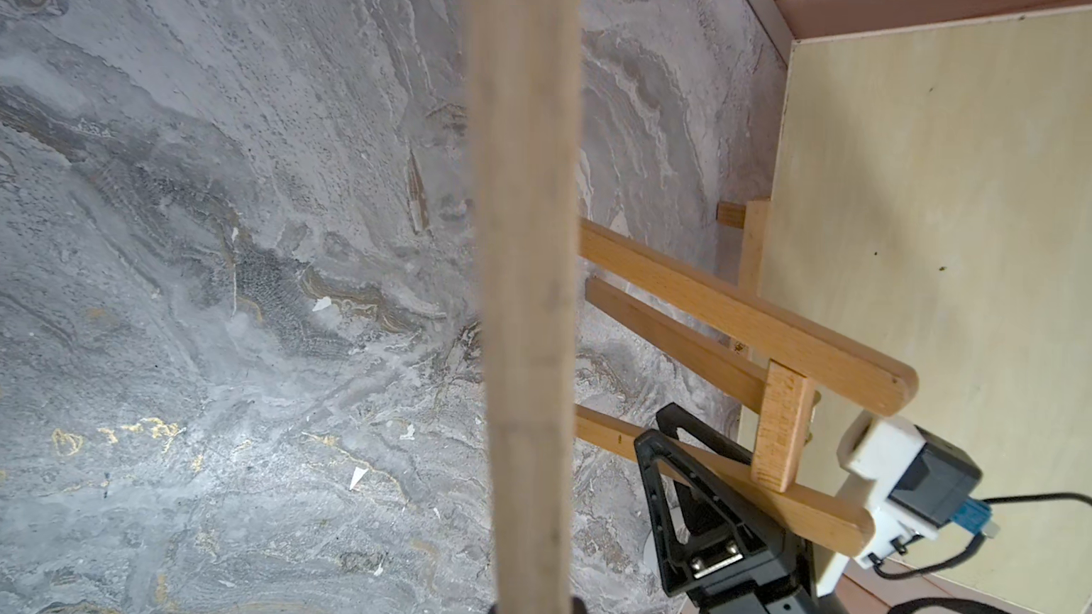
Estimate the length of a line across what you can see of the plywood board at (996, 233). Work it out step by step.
True size ≈ 34.0 cm
Opposite edges: (996, 20), (996, 493)
Size in pixels = 493 - 20 = 473 px
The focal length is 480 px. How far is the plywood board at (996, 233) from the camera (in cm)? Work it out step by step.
Distance from the camera = focal length × true size / size in pixels = 480 × 34.0 / 473 = 34.5 cm
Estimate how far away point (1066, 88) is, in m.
0.300
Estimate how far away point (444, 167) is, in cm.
33.0
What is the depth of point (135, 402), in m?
0.282
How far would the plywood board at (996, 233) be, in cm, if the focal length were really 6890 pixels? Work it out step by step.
Distance from the camera = focal length × true size / size in pixels = 6890 × 34.0 / 473 = 495.3 cm
